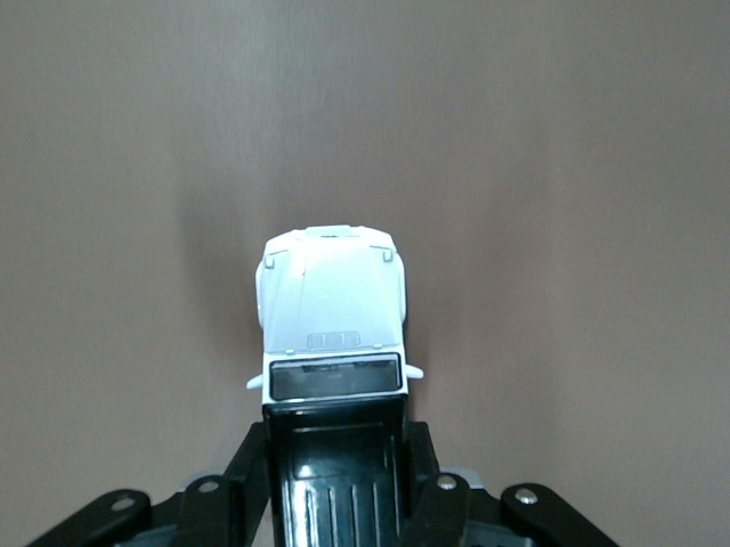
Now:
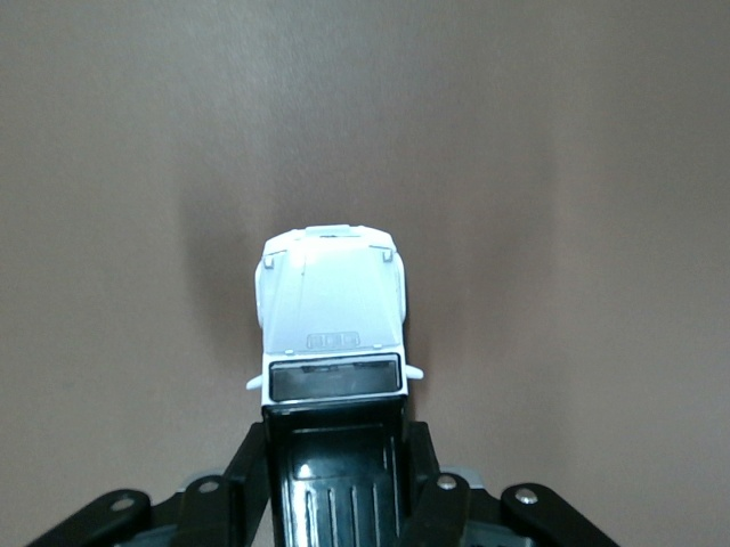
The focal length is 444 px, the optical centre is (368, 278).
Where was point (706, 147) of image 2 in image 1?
[693, 429]
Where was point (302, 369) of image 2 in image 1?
moved
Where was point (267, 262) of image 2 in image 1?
moved
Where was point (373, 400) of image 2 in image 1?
moved
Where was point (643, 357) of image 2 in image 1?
out of view
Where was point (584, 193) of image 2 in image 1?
[581, 473]
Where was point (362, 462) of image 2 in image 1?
moved
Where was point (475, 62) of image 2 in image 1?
[482, 364]
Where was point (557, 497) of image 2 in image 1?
on the gripper
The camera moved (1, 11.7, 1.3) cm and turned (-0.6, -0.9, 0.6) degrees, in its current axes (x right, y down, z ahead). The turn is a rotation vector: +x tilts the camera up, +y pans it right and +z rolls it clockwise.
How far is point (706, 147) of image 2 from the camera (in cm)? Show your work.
In image 1: (693, 429)
Lens distortion: small
Without the rotation = (693, 429) rotated by (0.6, 0.9, -0.6) degrees = (704, 422)
Shift in y = 422 - 147 = 275 px
Pixels from centre = 422 - 278 = 144 px
Depth = (focal length · move down - pixels from centre · move ahead) / shift = (444 · 11.7 - 144 · 1.3) / 275 = (5194.8 - 187.2) / 275 = 5007.6 / 275 = 18.2 cm
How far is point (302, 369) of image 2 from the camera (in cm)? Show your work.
In image 1: it moved, so can't triangulate
Estimated depth ≈ 13.9 cm
